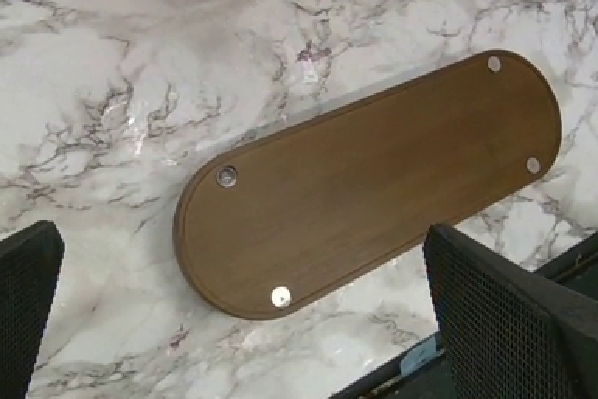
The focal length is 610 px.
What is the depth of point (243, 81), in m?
0.394
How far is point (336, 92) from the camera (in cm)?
41.9
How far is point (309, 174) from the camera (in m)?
0.371
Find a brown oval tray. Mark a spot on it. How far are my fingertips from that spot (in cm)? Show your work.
Where the fingertips would meet: pixel (241, 237), depth ≈ 14.9 cm
Brown oval tray: pixel (311, 205), depth ≈ 36.8 cm
Forward = object depth - fingertip depth = 36.8 - 14.9 = 21.9 cm
Right of the fingertips ≈ 3.2 cm
Down from the fingertips ≈ 0.9 cm
Straight-line distance = sqrt(forward^2 + right^2 + down^2) = sqrt(21.9^2 + 3.2^2 + 0.9^2) = 22.2 cm
